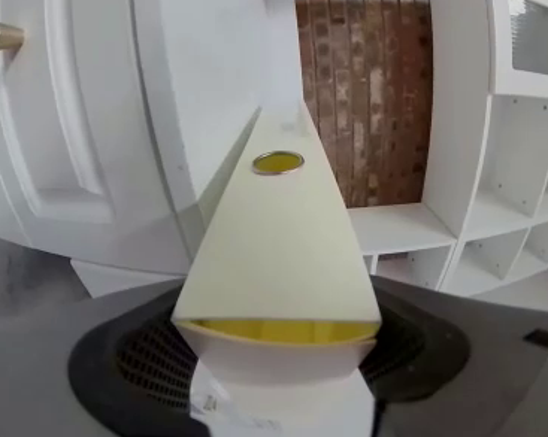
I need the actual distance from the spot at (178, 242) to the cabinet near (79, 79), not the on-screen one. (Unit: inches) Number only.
4.5
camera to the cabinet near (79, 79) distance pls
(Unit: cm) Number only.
8.6
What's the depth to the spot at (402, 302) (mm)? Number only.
77
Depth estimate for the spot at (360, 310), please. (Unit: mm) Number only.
79
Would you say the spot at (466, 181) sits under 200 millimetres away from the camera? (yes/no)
No.
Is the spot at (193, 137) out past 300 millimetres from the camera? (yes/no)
No.
